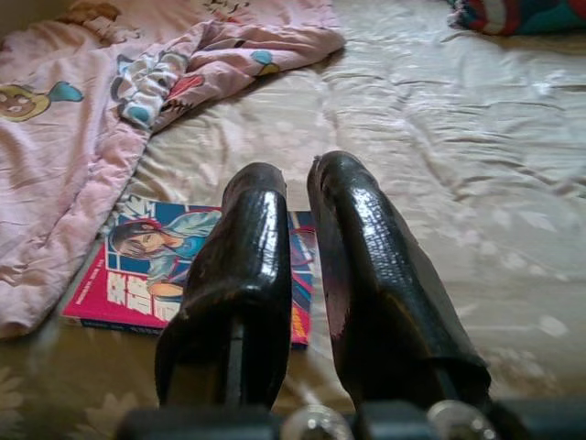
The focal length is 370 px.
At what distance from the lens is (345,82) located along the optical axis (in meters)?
0.701

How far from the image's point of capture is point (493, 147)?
0.553 metres

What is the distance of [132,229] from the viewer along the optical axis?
37.8 centimetres

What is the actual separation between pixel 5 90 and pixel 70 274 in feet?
1.058

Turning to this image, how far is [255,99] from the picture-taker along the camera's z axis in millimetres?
631

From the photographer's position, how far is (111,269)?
34.1 centimetres

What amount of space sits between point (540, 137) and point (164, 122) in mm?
590

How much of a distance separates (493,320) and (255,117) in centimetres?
43.2

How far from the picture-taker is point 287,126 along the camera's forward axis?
0.571 m

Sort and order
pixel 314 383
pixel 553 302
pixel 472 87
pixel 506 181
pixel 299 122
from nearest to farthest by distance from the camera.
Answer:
pixel 314 383 < pixel 553 302 < pixel 506 181 < pixel 299 122 < pixel 472 87

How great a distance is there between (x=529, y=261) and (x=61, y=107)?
0.600 meters

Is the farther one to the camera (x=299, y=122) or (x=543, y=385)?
(x=299, y=122)

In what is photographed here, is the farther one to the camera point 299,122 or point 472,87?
point 472,87

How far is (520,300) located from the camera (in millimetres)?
351

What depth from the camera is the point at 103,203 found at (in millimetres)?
394

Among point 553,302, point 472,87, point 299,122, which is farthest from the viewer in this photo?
point 472,87

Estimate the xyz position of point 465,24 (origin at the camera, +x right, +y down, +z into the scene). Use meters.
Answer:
(0.447, -0.489, 0.920)

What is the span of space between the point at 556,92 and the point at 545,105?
75 millimetres

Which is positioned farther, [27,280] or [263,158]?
[263,158]

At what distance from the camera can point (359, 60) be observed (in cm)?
78.1

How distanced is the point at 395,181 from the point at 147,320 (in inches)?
13.38

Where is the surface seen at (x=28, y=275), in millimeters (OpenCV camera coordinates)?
(-230, 52, 321)

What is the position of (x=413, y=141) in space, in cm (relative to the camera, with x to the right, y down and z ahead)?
(18.9, -11.5, 55.7)
